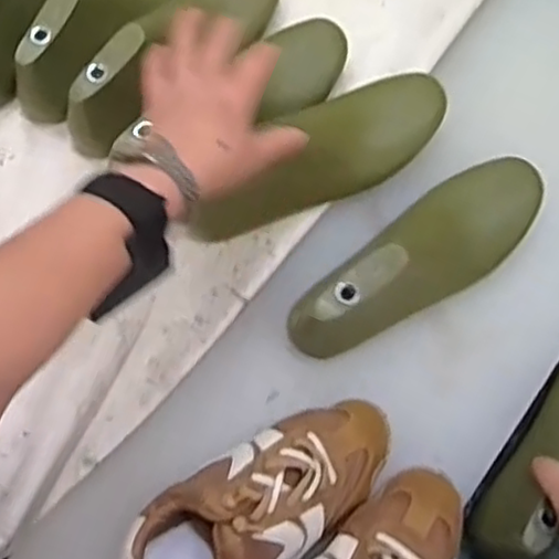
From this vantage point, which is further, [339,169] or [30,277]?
[339,169]

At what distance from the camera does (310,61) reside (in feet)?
2.167

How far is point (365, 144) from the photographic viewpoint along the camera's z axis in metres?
0.622

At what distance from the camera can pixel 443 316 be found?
633 mm

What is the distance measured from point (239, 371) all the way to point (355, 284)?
124 mm

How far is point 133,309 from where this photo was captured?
60.3 cm

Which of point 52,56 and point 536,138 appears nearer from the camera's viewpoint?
point 52,56

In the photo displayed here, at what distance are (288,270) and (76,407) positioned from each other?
0.668ft

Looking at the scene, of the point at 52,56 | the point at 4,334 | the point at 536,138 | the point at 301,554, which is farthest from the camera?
the point at 536,138

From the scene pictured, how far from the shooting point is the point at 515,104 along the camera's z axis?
2.255 ft

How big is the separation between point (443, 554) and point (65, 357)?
313mm

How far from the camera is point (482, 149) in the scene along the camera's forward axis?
67.2 centimetres

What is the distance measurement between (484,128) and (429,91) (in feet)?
0.214

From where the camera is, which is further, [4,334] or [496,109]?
[496,109]

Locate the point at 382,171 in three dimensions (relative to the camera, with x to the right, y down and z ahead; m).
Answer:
(0.084, -0.090, 0.640)

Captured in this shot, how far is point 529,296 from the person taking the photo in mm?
644

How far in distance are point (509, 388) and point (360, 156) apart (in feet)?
0.717

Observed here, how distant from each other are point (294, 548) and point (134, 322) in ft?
0.681

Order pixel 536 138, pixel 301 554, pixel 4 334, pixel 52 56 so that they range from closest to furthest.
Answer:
pixel 4 334, pixel 301 554, pixel 52 56, pixel 536 138

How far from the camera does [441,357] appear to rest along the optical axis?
631 millimetres

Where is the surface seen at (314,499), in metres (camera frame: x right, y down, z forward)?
(0.023, 0.154, 0.544)

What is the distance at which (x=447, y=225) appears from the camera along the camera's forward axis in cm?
59.8

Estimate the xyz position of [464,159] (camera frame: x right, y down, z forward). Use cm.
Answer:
(15.7, -10.4, 66.8)
